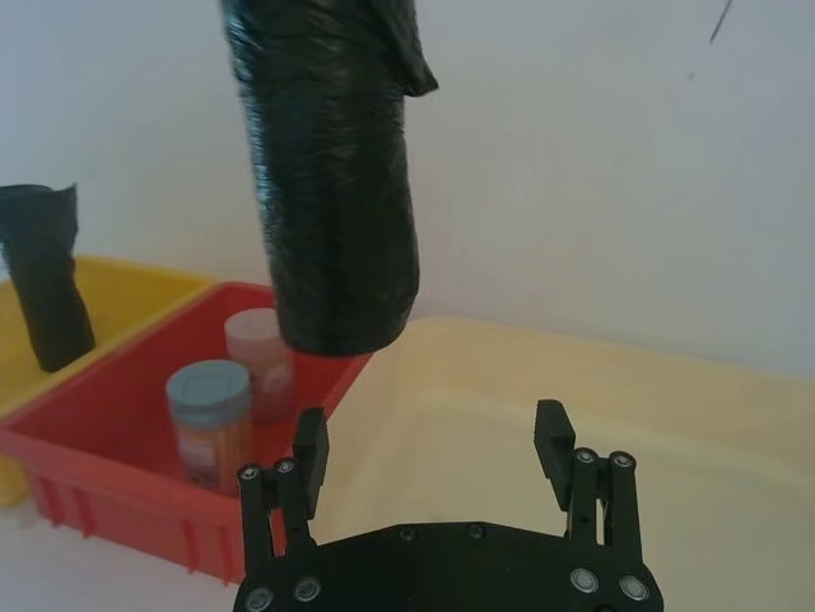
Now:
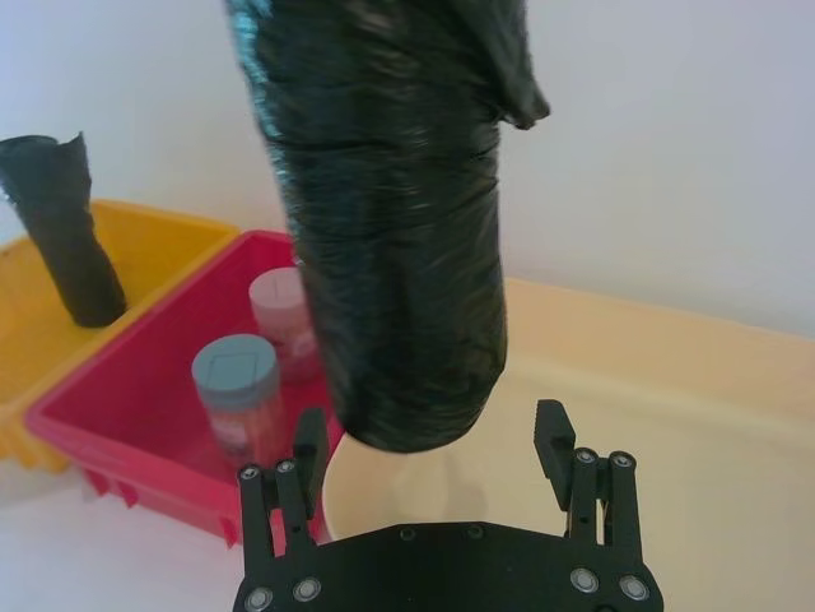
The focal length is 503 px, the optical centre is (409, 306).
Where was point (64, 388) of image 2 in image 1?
[34, 407]
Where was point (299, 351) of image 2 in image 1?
[270, 387]
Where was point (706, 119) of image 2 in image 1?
[628, 182]
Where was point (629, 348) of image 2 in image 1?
[580, 385]
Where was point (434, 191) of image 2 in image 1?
moved
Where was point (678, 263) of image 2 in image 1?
[618, 309]
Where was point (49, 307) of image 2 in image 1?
[15, 353]
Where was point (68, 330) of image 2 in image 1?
[34, 371]
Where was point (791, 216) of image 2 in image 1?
[707, 264]
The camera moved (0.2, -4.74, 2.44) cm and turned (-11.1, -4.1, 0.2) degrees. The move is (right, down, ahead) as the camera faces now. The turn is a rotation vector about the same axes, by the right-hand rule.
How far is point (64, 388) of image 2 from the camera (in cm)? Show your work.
In image 1: (34, 407)
Lens distortion: small
Corrected for the turn = (34, 407) rotated by (11.1, 4.1, -0.2) degrees = (94, 307)
Shift in y = 307 - 388 = -81 px
Pixels from centre = 307 - 306 = 1 px
Depth = (focal length * move down - pixels from centre * move ahead) / shift = (503 * (-4.74) - 1 * 2.44) / (-81) = (-2384.22 - 2.44) / (-81) = -2386.66 / (-81) = 29.5 cm
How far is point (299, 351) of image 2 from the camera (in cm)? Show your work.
In image 1: (270, 387)
Lens distortion: small
Corrected for the turn = (270, 387) rotated by (11.1, 4.1, -0.2) degrees = (310, 289)
Shift in y = 289 - 351 = -62 px
Pixels from centre = 289 - 306 = -17 px
Depth = (focal length * move down - pixels from centre * move ahead) / shift = (503 * (-4.74) - (-17) * 2.44) / (-62) = (-2384.22 - (-41.48)) / (-62) = -2342.74 / (-62) = 37.8 cm
